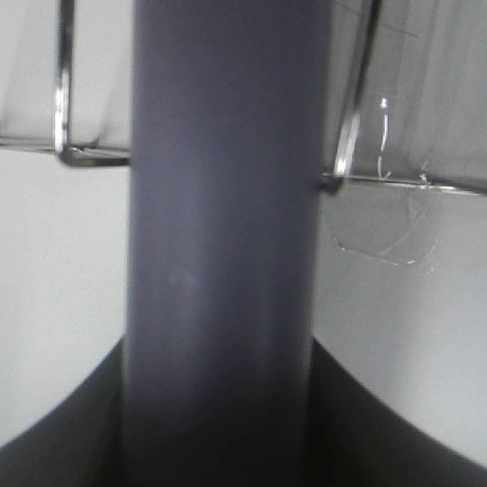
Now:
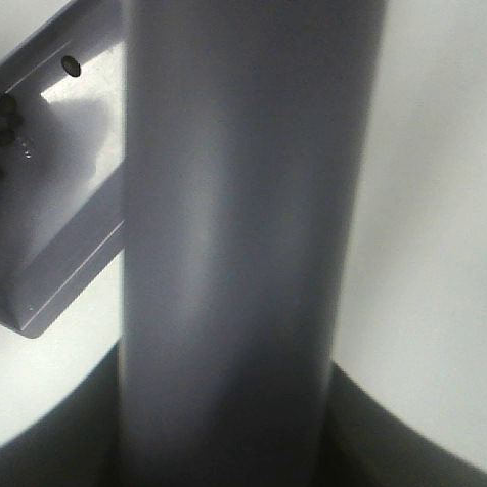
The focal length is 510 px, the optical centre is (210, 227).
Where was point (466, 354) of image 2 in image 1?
out of view
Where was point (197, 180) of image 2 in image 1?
moved
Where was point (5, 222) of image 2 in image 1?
out of view
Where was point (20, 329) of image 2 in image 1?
out of view
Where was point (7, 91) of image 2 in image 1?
out of view
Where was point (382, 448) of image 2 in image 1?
on the gripper
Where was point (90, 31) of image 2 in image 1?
out of view
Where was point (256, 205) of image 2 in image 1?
moved
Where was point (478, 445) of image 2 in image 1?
out of view
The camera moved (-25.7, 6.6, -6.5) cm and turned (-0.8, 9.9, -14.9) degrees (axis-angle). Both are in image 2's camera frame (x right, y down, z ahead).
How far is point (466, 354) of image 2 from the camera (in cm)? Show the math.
Same point in image 1: out of view, so can't triangulate
Depth by eye ≈ 27.7 cm
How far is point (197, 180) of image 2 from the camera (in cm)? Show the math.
Same point in image 1: it moved, so can't triangulate
Depth by eye ≈ 6.7 cm
